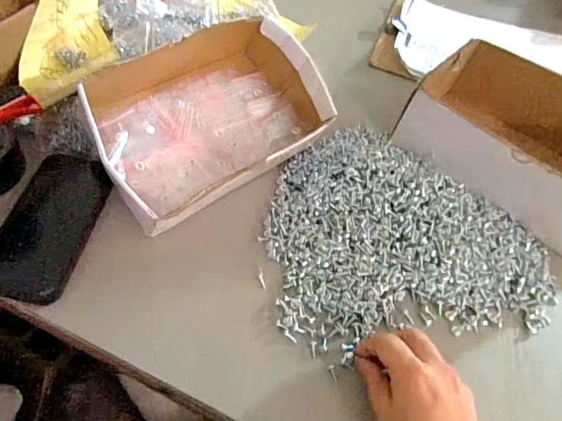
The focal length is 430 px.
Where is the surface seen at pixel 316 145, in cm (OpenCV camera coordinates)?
(4.2, -8.1, 53.5)

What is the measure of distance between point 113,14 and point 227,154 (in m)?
0.294

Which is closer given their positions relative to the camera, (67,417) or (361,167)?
(361,167)

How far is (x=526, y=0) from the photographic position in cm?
88.3

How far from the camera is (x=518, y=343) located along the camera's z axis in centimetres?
44.4

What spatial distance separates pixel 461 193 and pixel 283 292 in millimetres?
223

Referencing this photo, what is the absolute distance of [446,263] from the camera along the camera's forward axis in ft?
1.489

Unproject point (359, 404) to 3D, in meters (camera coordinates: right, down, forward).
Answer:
(0.061, 0.155, 0.376)

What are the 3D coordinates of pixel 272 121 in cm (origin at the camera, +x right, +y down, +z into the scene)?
(-1.1, -10.6, 50.7)

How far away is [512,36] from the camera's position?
0.755 m

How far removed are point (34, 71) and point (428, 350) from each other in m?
0.513

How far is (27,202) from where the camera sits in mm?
427

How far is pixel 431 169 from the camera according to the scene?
1.670 ft

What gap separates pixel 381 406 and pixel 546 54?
0.664 metres

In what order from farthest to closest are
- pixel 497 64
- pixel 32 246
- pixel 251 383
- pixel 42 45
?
1. pixel 497 64
2. pixel 42 45
3. pixel 32 246
4. pixel 251 383

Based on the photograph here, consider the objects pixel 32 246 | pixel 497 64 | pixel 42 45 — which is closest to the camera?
pixel 32 246

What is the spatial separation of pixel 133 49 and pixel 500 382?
510 millimetres

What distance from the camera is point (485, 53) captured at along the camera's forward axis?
1.963 ft

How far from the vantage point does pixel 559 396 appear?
1.401 feet

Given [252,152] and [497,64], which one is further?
[497,64]

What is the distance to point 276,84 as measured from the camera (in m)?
0.539

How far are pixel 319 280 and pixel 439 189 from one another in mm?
164

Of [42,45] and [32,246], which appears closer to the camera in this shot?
[32,246]
